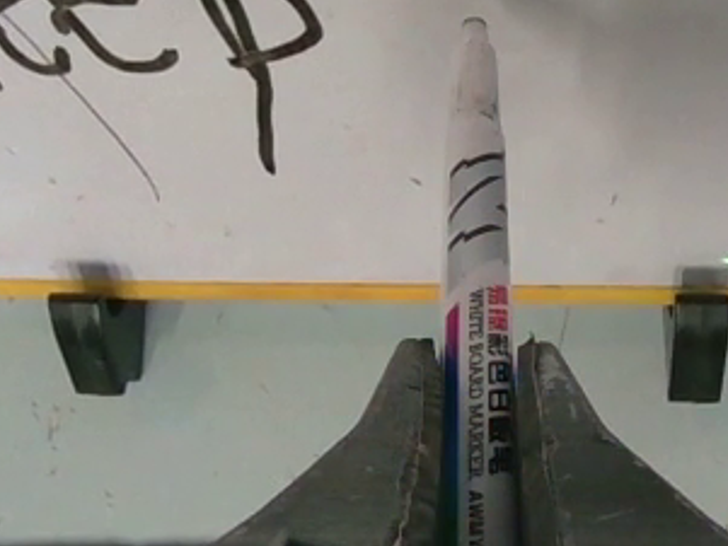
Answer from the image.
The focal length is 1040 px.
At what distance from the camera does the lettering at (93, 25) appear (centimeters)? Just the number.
21.1
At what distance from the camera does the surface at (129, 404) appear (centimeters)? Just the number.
28.9
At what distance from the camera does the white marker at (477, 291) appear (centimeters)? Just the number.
13.3
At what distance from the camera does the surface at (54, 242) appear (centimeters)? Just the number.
25.7
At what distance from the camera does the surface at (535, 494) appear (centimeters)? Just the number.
8.8
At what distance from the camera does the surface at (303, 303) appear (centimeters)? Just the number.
28.3
